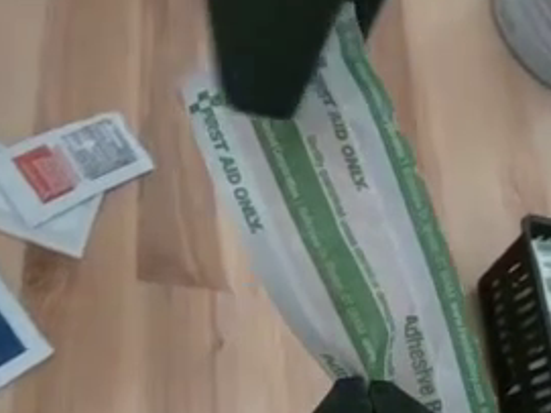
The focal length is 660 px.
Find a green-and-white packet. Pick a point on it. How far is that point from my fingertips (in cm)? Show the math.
Where the fingertips would meet: at (367, 405), depth ≈ 10.9 cm
Green-and-white packet: at (324, 196), depth ≈ 11.1 cm
Ahead = object depth - fingertip depth = 11.1 - 10.9 = 0.2 cm
Right of the fingertips ≈ -0.7 cm
Down from the fingertips ≈ -3.5 cm
Straight-line distance = √(ahead² + right² + down²) = √(0.2² + (-0.7)² + (-3.5)²) = 3.6 cm
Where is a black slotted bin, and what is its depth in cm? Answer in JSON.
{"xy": [549, 411], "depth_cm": 29.6}
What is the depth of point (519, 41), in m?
0.45
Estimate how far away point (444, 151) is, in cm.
38.9
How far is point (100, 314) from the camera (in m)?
0.26
